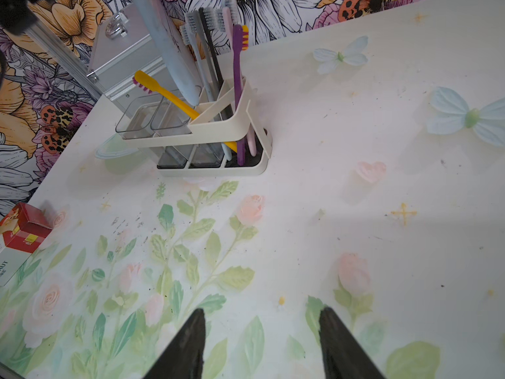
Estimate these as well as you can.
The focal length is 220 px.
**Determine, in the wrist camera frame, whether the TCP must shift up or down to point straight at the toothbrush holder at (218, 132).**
up

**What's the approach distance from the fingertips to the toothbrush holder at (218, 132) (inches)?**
9.2

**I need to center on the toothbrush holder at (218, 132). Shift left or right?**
left

